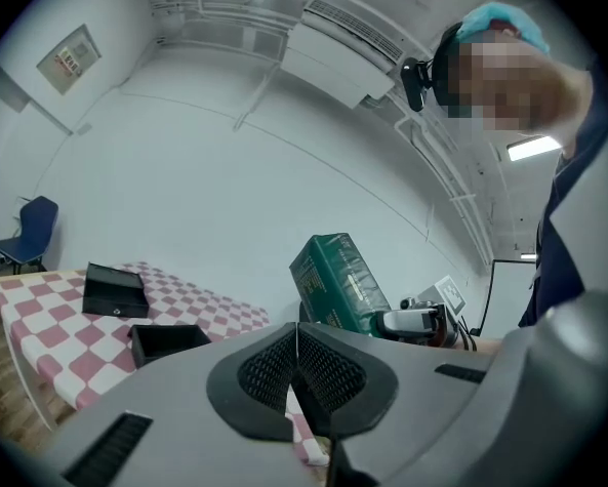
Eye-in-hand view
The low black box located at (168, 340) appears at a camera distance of thirty-one centimetres.
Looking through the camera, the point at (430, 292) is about nineteen centimetres away.
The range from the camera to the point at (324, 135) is one hundred thirty-two centimetres.
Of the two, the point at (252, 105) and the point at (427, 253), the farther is the point at (427, 253).
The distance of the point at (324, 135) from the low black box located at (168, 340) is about one hundred seventy-six centimetres.
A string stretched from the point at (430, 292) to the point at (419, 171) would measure two hundred forty-five centimetres.
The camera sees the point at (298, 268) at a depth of twenty centimetres.
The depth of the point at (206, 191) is ninety-eight centimetres.
